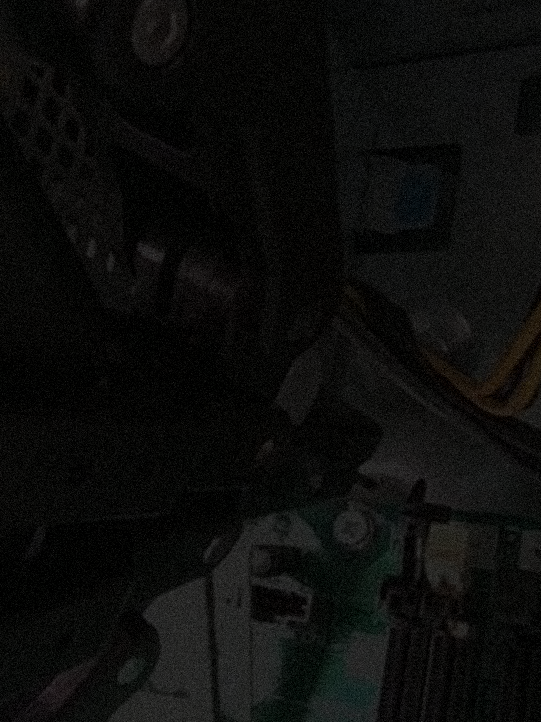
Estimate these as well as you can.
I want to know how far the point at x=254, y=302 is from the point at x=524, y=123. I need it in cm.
10.9

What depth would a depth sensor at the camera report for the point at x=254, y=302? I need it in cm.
10.6

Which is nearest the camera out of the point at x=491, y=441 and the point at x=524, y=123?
point at x=491, y=441

